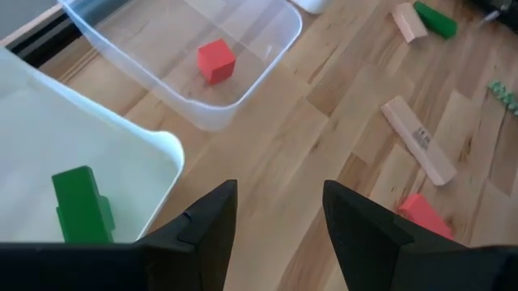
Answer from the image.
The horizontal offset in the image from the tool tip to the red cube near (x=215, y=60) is 6 cm left.
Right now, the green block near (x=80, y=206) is 18 cm from the gripper tips.
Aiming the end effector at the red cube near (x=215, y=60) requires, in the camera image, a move up.
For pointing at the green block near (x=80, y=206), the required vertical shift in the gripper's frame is down.
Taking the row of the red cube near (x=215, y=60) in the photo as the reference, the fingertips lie below it.
